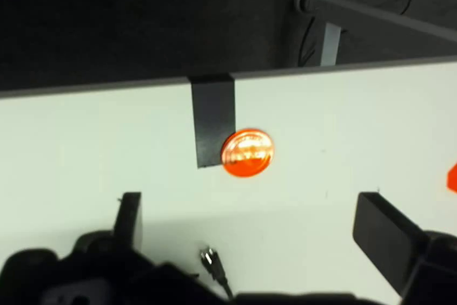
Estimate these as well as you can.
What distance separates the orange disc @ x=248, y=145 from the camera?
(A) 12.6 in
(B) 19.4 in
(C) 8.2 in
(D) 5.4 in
(B)
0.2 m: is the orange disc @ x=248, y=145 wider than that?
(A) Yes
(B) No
(B)
